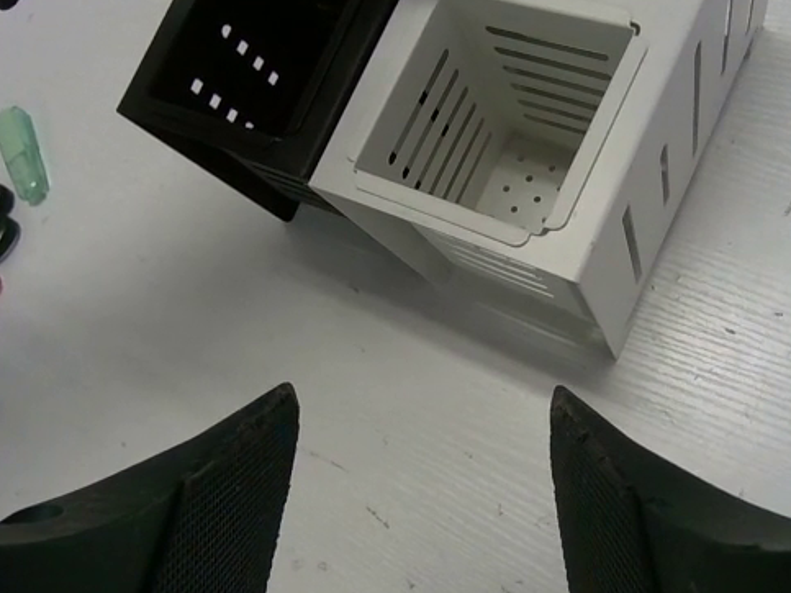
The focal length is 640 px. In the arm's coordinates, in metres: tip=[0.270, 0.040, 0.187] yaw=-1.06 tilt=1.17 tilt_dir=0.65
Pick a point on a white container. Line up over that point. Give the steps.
White container: at (516, 146)
Going straight down, the gripper lands at: (551, 453)
Gap right in the picture ≈ -0.006 m
Gap up in the picture ≈ 0.150 m
Picture right, in the arm's axes = (cos(yaw), sin(yaw)) = (cos(-1.06), sin(-1.06)) = (0.489, -0.872)
Picture up, in the arm's axes = (-sin(yaw), cos(yaw)) = (0.872, 0.489)
Move = gap right × picture right + gap up × picture up = -0.006 × (0.489, -0.872) + 0.150 × (0.872, 0.489) = (0.128, 0.079) m
Goal = tip + move = (0.270, 0.040) + (0.128, 0.079) = (0.398, 0.119) m
Distance to move = √(0.128² + 0.079²) = 0.150 m
Lined up before the move (within 0.02 m)? 0.150 ≥ 0.02, so no
